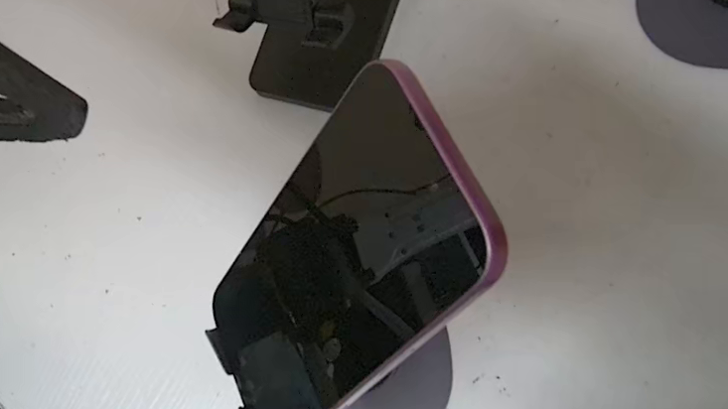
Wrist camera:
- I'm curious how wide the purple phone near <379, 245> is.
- 7.0 centimeters
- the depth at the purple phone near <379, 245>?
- 20.0 centimeters
